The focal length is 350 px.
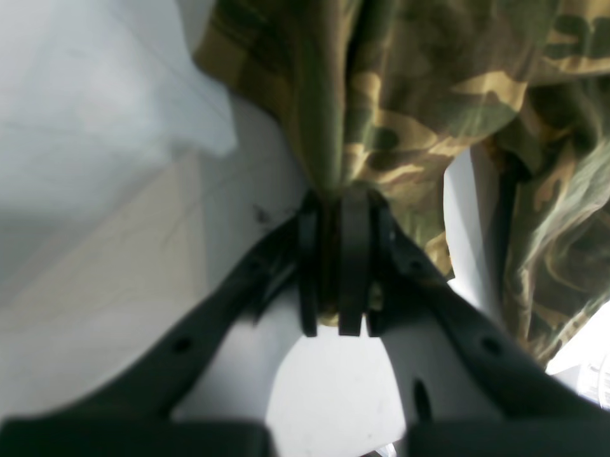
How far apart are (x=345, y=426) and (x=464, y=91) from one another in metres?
0.150

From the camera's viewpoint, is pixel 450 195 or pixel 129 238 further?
pixel 450 195

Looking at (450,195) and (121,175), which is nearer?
(121,175)

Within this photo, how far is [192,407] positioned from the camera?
56 mm

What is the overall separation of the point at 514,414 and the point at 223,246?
83mm

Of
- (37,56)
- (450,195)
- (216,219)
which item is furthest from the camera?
(450,195)

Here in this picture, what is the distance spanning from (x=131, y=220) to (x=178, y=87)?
0.035 m

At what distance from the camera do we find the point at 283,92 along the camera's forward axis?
0.103m

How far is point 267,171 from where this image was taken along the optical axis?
0.362 feet

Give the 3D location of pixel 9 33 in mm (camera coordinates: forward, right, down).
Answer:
(73, -57, -38)

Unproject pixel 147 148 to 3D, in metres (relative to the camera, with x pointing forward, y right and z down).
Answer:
(0.090, -0.038, -0.020)

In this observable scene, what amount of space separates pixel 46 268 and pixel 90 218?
1.4 cm

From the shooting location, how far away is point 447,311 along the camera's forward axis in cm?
6.7

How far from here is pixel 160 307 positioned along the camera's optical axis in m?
0.098

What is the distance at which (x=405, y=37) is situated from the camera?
4.67 inches

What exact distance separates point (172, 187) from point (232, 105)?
0.094ft

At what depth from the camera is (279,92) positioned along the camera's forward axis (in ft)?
0.337

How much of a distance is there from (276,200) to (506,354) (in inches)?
3.08

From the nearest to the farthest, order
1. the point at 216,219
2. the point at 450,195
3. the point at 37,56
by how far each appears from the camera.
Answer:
the point at 37,56 → the point at 216,219 → the point at 450,195

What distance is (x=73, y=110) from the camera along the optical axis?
80 mm

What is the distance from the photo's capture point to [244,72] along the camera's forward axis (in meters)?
0.101

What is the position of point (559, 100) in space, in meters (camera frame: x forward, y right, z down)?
(0.159, 0.126, -0.064)
